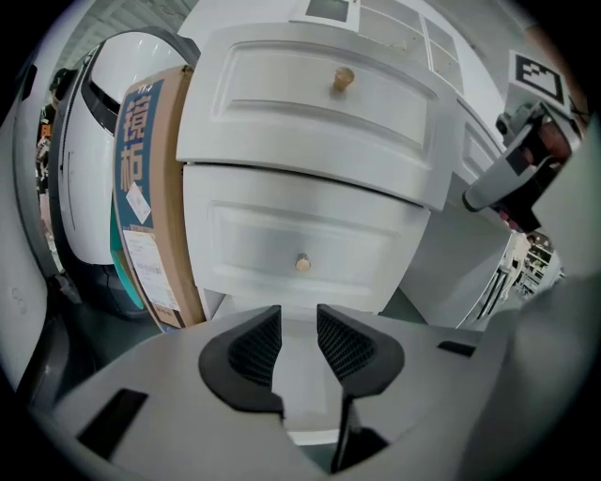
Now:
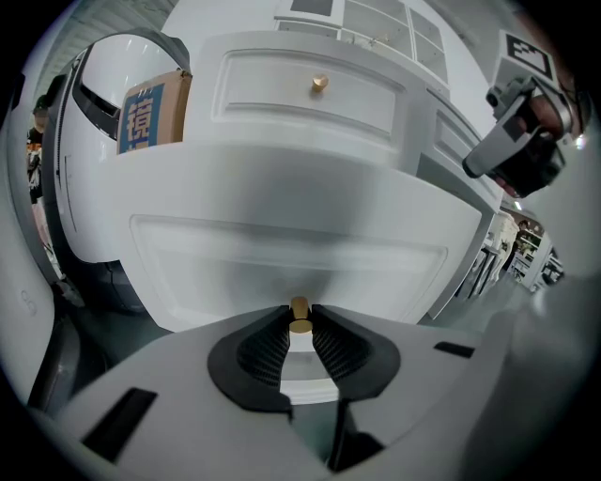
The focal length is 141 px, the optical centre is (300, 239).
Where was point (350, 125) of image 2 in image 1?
[377, 132]
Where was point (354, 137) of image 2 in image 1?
[381, 147]
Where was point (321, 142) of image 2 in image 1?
[342, 150]
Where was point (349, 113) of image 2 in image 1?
[376, 117]
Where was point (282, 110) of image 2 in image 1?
[295, 109]
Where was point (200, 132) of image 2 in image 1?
[198, 133]
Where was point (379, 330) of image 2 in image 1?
on the gripper
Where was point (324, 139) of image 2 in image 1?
[346, 147]
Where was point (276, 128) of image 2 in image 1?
[287, 130]
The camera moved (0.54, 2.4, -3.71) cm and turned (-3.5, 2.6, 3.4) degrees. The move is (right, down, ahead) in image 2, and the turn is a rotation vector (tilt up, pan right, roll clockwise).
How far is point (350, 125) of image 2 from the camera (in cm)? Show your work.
Same point in image 1: (377, 132)
Lens distortion: too large to triangulate
Depth by eye ~ 16.5 cm
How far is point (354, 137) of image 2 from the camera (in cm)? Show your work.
Same point in image 1: (381, 147)
Lens distortion: too large to triangulate
Depth by eye ~ 17.2 cm
